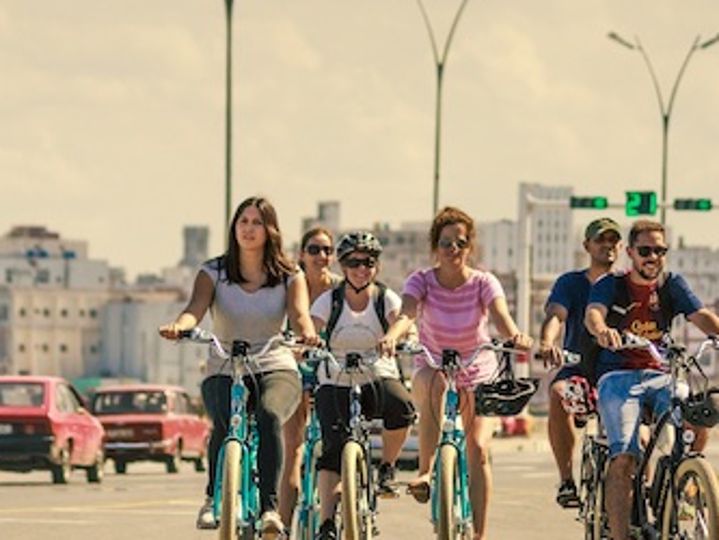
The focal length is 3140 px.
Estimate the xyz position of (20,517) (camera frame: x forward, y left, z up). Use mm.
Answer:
(25766, 2773, -2021)

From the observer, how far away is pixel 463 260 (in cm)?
1612

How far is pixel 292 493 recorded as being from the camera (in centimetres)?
1547

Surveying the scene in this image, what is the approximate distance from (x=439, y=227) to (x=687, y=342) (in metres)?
1.91

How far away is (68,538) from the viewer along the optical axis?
21769mm

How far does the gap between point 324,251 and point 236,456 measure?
2831 millimetres

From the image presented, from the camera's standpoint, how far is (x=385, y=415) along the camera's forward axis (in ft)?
52.9

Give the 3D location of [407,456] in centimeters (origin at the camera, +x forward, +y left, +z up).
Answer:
(4483, -67, -265)

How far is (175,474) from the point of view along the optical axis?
154 ft

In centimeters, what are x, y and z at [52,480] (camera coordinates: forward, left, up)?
(4062, 396, -271)

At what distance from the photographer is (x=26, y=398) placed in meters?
40.0

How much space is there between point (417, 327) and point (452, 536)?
57.7 inches

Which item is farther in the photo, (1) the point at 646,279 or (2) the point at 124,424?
(2) the point at 124,424

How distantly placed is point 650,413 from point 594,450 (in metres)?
0.38

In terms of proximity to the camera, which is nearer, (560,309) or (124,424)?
(560,309)

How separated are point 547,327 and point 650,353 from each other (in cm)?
67

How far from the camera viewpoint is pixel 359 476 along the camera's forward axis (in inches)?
626

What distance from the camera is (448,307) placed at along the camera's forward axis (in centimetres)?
1616

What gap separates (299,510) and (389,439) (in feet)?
2.40

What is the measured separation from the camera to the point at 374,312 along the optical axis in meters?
15.9
